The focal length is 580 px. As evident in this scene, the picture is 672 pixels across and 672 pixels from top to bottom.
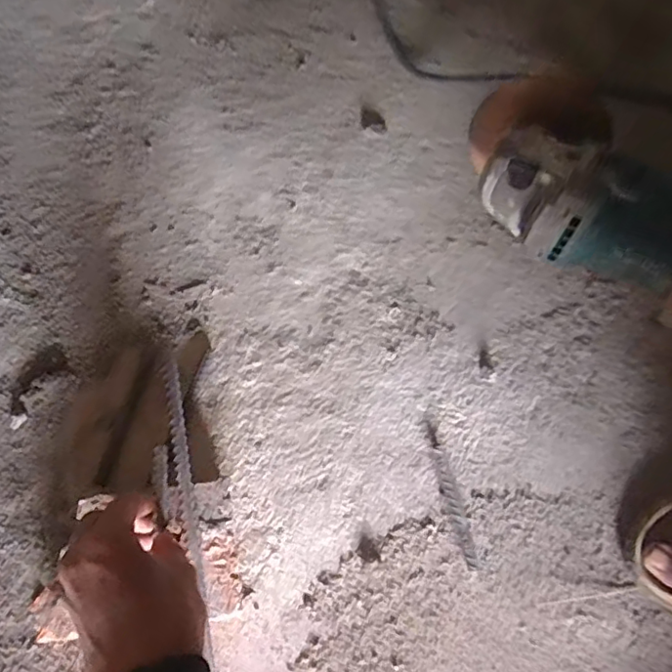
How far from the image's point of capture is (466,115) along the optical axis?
0.583m

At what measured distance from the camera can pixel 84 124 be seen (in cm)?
57.2

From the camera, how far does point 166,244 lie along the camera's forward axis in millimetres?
531

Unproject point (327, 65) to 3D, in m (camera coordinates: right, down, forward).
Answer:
(-0.012, -0.248, 0.601)

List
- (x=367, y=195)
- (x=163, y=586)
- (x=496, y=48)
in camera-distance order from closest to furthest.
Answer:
(x=163, y=586)
(x=367, y=195)
(x=496, y=48)

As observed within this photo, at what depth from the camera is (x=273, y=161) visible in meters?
0.564

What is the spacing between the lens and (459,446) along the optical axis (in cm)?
48.0

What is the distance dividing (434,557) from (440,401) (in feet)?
0.418

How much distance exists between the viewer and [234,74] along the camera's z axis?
0.592m

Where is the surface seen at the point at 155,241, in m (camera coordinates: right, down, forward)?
(-0.164, -0.080, 0.532)

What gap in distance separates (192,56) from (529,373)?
435mm

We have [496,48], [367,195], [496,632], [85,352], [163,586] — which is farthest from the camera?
[496,48]

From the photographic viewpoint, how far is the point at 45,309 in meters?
0.504

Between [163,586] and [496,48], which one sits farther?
[496,48]

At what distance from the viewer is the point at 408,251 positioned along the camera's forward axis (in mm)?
543

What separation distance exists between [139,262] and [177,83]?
0.185 meters

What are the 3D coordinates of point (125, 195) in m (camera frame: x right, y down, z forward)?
(-0.195, -0.123, 0.544)

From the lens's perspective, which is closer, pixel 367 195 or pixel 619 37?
pixel 367 195

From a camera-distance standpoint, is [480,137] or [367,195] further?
[367,195]

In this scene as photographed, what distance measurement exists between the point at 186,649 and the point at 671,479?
1.336ft

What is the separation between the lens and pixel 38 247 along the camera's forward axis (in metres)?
0.524

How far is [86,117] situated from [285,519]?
16.66 inches

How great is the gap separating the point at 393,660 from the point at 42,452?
0.329 m
